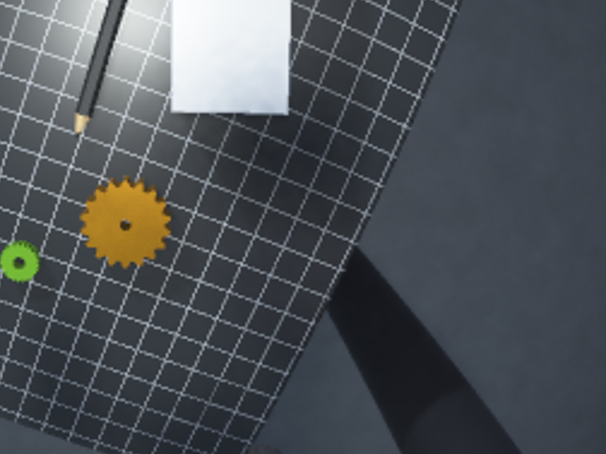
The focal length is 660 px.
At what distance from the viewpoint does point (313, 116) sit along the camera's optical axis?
384 mm

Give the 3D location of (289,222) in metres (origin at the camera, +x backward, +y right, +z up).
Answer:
(-0.399, -0.008, 0.003)

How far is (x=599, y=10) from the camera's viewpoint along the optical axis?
113.6 centimetres

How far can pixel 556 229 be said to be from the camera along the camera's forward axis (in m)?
1.237

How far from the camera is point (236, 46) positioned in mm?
327

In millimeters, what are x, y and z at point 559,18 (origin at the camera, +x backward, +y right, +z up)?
(-1124, 484, 378)

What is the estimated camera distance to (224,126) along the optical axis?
37.5 cm

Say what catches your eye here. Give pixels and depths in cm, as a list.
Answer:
- pencil (107, 37): 33.9 cm
- gear (133, 210): 36.3 cm

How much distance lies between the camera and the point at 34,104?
13.76 inches

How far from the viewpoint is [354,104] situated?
0.387m

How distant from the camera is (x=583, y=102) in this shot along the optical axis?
1.177 m
